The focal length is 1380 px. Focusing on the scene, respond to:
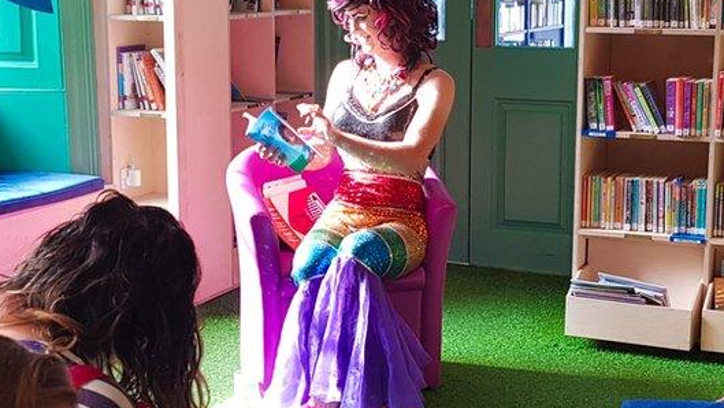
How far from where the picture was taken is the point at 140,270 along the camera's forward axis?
1.99 meters

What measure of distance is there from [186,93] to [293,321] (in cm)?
162

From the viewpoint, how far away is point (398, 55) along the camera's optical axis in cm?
488

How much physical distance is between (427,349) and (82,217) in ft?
9.96

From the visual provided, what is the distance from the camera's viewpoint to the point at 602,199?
570 centimetres

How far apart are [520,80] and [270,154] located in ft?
7.70

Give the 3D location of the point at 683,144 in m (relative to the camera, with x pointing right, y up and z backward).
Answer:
(1.37, 0.25, -5.88)

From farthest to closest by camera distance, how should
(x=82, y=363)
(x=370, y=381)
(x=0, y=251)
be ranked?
1. (x=0, y=251)
2. (x=370, y=381)
3. (x=82, y=363)

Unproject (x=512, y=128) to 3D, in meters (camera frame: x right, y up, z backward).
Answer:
(0.74, 0.37, -6.80)

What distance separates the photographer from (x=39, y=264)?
6.60 feet

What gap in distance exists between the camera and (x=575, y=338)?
5696mm

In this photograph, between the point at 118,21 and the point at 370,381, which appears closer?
the point at 370,381

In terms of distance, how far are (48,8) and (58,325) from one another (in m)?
1.46

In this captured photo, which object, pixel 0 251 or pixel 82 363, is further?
pixel 0 251

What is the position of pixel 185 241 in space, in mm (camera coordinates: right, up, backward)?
(-260, -56, -2043)

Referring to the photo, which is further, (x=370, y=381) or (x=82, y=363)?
(x=370, y=381)

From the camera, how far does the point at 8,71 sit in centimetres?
610

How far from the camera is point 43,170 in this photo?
615 cm

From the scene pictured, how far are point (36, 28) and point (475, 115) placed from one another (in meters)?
2.15

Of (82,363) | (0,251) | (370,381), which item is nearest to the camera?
(82,363)

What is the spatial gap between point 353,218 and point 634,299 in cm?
135

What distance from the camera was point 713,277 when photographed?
569cm

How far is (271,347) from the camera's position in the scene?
4869mm
